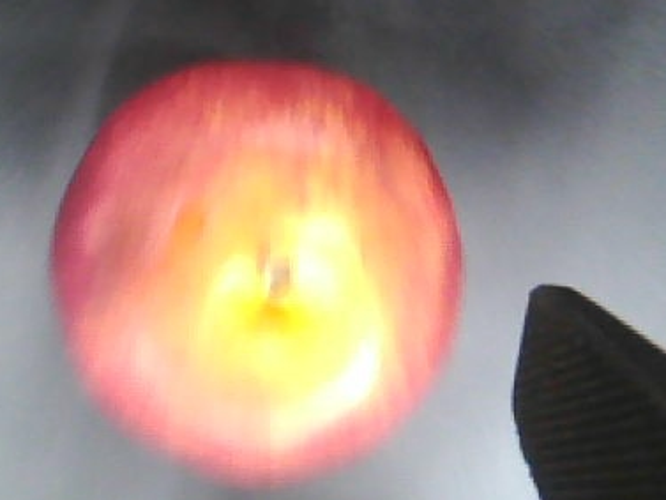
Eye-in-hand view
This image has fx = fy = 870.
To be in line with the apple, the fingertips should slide 0.2 centimeters right.
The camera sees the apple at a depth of 15.1 centimeters.
